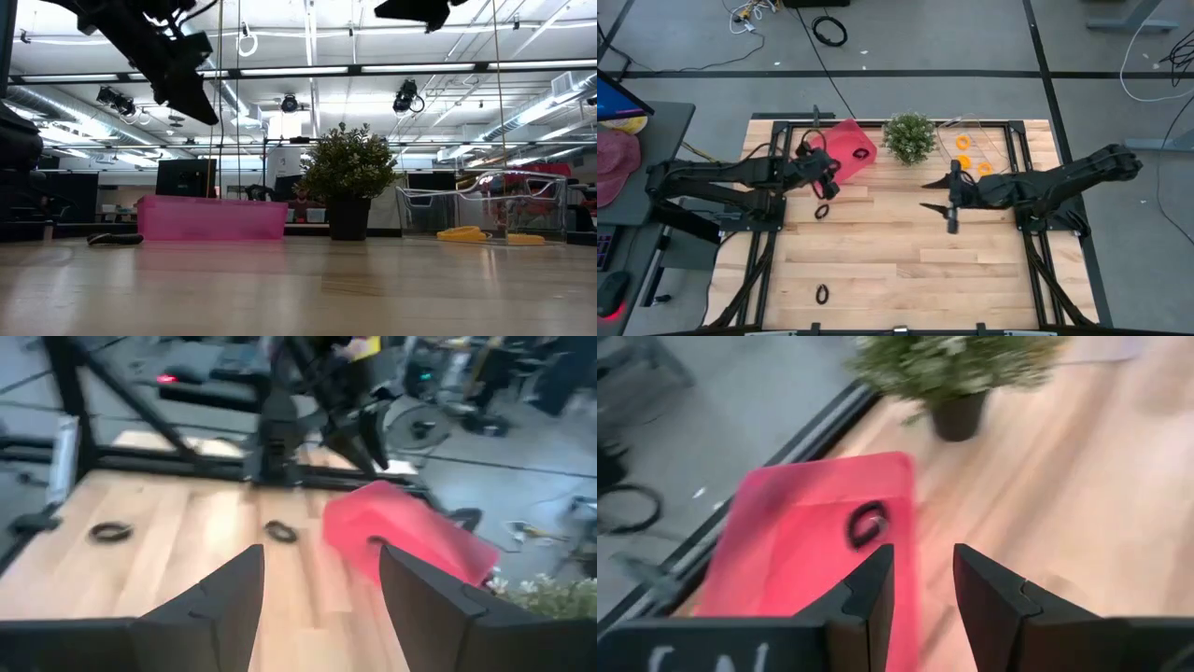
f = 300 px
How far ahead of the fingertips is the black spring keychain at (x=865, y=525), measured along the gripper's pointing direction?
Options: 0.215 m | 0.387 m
0.215 m
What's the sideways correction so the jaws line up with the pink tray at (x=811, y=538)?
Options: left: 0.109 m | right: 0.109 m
left: 0.109 m
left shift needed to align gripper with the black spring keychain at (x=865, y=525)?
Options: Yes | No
Yes
